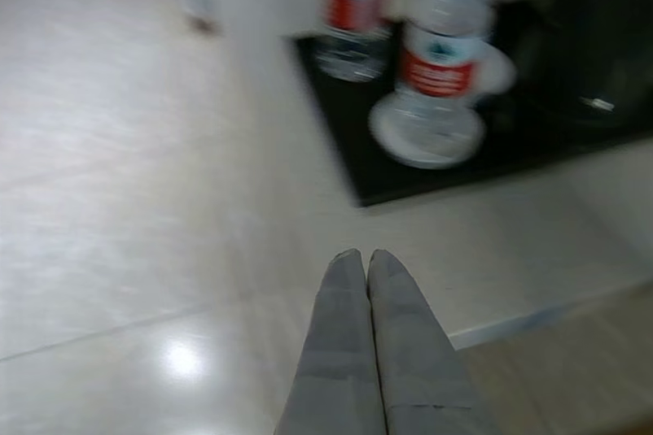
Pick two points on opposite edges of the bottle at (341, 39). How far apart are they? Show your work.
Real size ~ 7.4 cm
Edge pixels: (317, 39), (388, 39)
Apparent size = 388 - 317 = 71 px
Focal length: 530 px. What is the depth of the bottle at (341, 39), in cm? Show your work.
Distance from the camera = focal length * real size / apparent size = 530 * 7.4 / 71 = 55.2 cm
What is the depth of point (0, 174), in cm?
172.2
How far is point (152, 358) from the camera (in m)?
1.365
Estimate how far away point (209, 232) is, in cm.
158.2
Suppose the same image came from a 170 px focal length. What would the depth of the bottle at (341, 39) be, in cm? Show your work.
Distance from the camera = focal length * real size / apparent size = 170 * 7.4 / 71 = 17.7 cm
